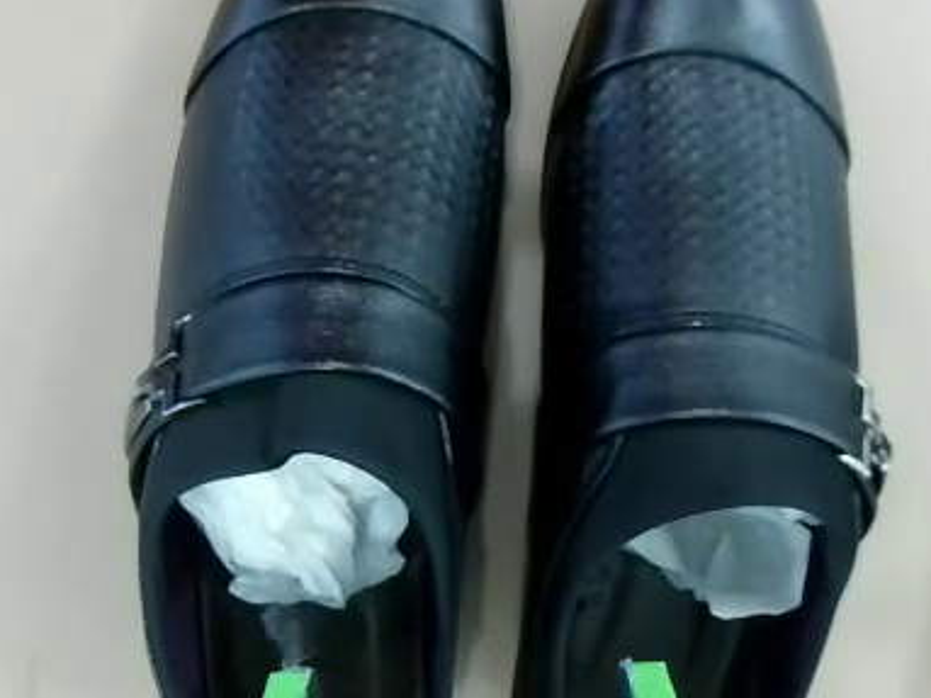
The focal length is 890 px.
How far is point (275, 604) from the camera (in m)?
0.186
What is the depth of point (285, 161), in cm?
18.5
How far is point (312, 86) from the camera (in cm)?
18.8
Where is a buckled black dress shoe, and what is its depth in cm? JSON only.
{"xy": [698, 358], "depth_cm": 17.4}
